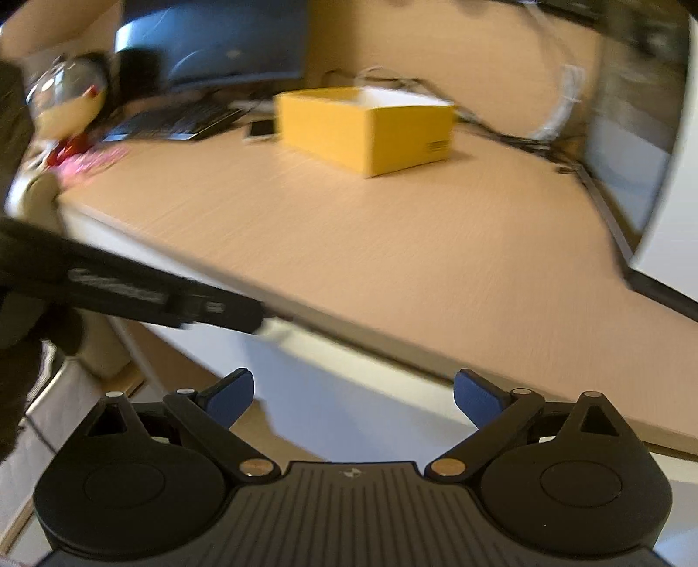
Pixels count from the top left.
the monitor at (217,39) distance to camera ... 0.525 m
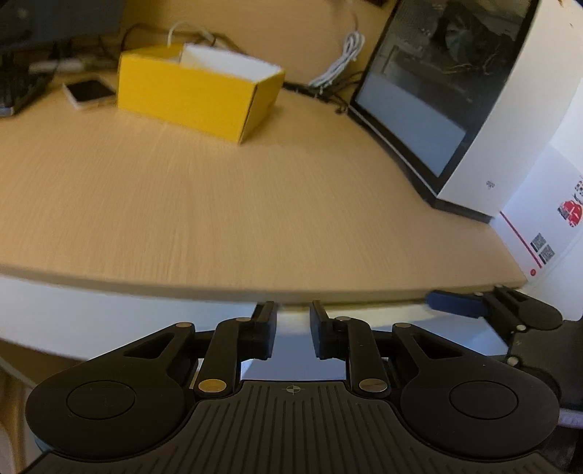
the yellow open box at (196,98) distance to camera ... 0.262 m
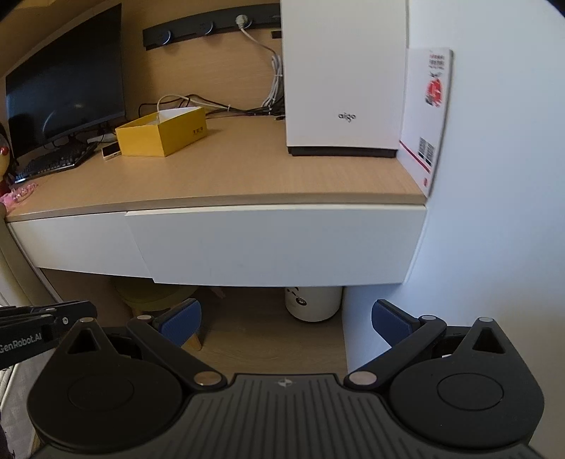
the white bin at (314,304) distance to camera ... 1.014 m
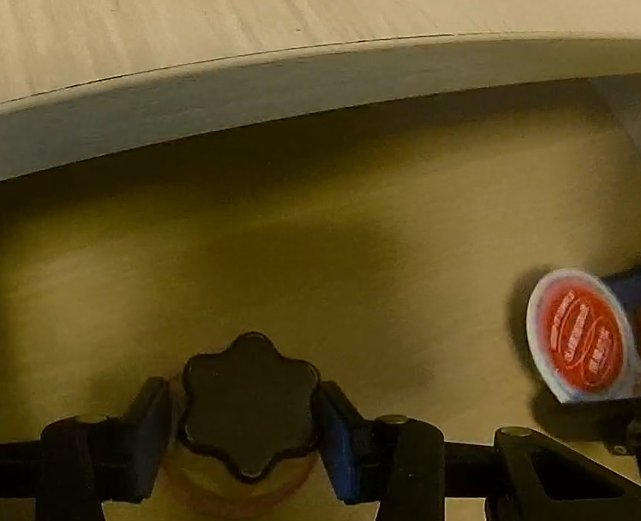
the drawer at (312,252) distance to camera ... 0.219 m
